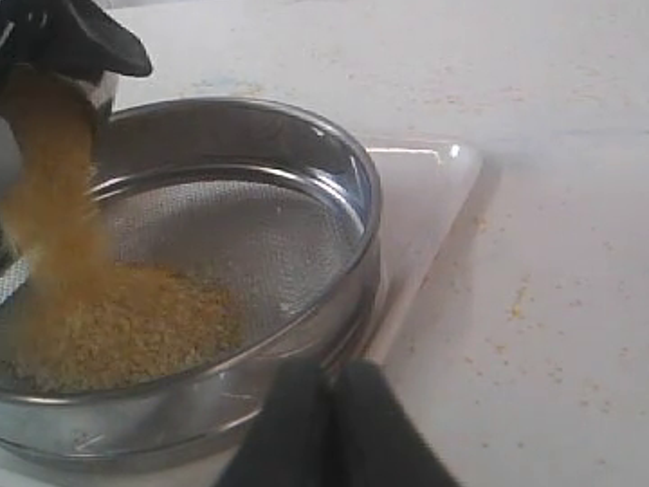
gap fingertips the white tray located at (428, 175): 35.2 cm
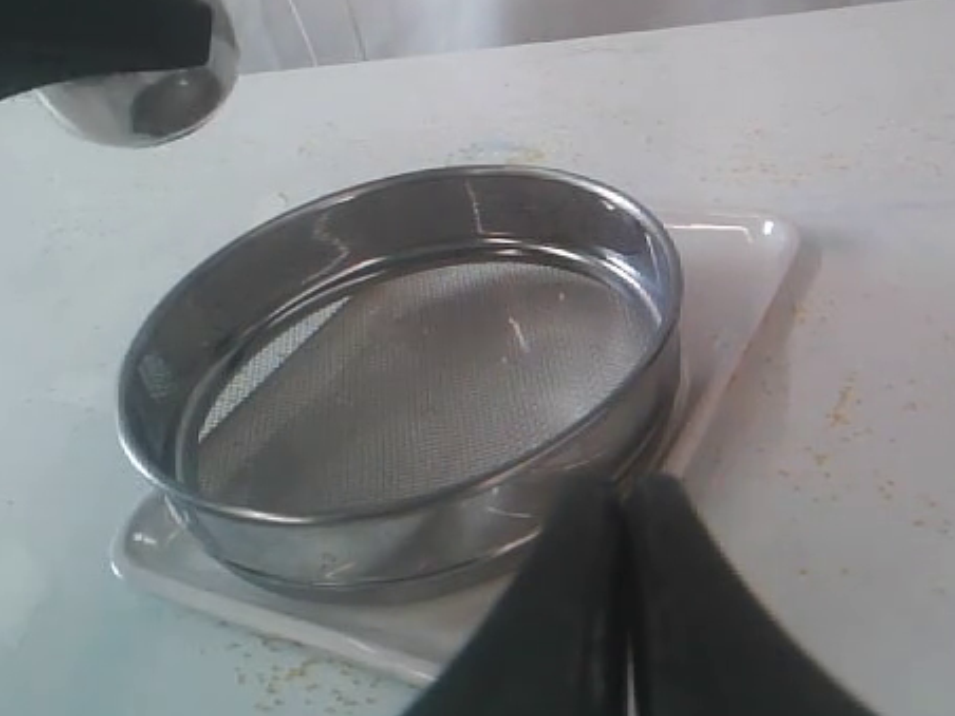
gap fingertips the small steel cup: 23.3 cm
